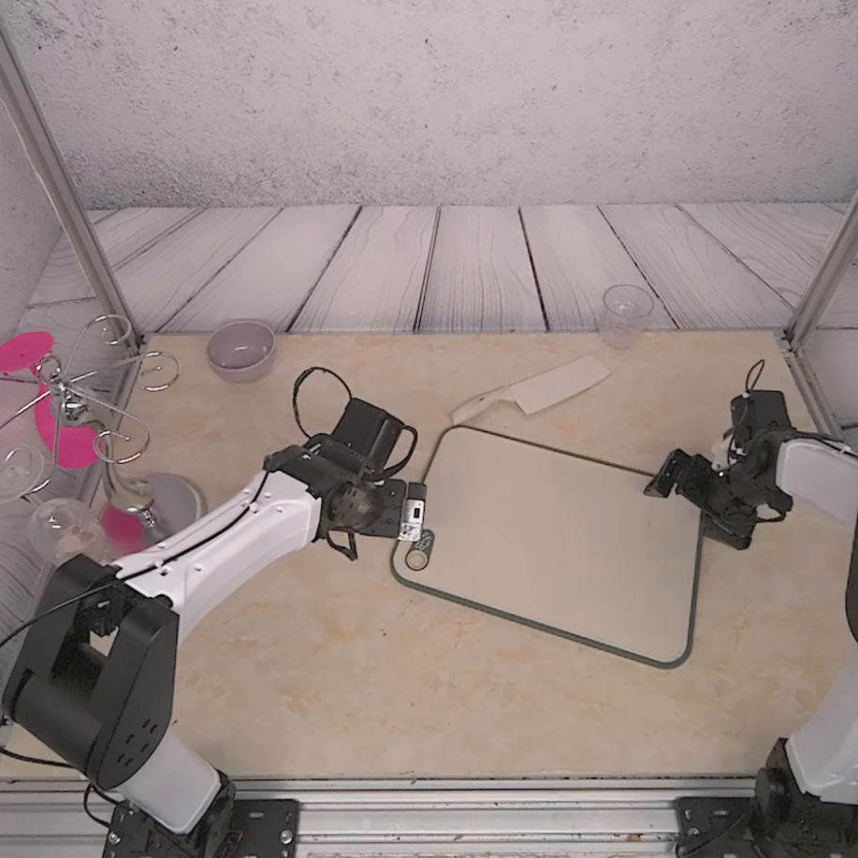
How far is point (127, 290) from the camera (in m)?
1.202
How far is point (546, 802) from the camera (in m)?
0.778
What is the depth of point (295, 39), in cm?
90.1
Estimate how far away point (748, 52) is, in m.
0.906
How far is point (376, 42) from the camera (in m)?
0.905
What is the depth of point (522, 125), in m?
0.989
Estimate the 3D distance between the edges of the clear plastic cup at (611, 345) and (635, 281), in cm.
11.4
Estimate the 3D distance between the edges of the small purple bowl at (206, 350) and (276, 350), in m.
0.114
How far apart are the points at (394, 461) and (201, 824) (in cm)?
53.6
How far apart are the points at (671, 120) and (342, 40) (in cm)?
45.9
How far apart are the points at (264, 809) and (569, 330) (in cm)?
86.7
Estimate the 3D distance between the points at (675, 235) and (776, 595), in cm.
55.4
